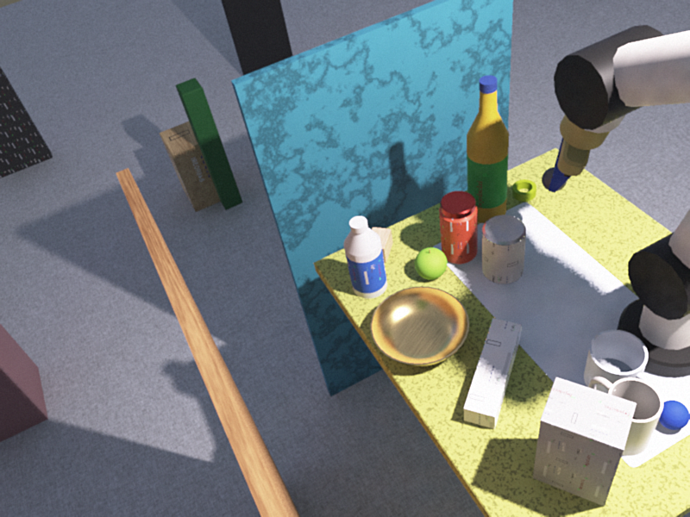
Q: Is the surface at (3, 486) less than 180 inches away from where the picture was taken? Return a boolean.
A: true
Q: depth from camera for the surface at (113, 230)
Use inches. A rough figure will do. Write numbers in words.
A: one hundred four inches
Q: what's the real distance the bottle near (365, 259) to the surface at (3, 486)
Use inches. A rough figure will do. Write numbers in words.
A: fifty-seven inches
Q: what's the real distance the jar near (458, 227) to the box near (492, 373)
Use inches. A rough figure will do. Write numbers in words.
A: eleven inches
